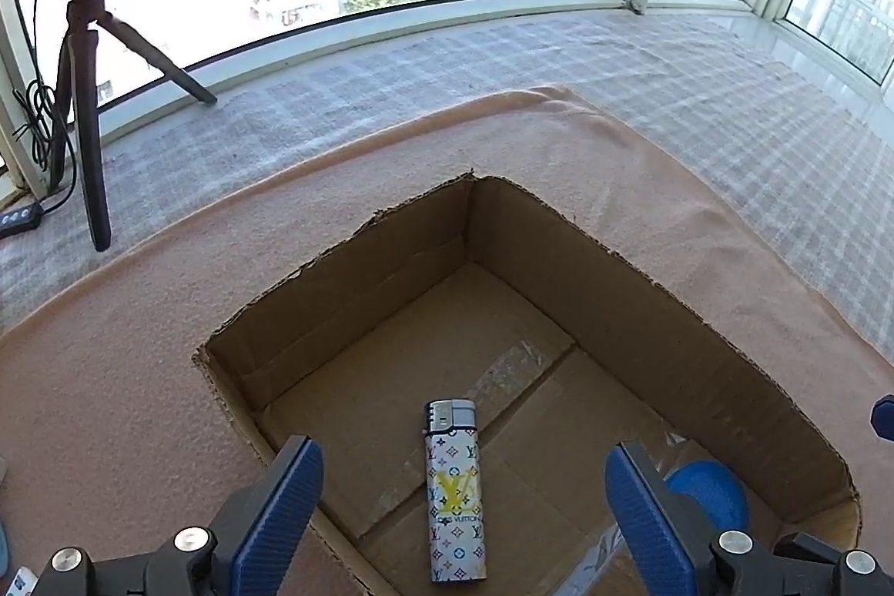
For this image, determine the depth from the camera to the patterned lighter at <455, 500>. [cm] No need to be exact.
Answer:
18 centimeters.
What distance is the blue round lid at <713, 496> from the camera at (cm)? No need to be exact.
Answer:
19 centimeters.
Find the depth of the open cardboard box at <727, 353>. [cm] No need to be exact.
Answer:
19 centimeters.
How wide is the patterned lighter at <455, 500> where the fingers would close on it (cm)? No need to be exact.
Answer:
2 centimeters.
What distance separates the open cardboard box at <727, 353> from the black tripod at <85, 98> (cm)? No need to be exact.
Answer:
40 centimeters.
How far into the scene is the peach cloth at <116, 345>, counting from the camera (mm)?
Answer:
216 millimeters.
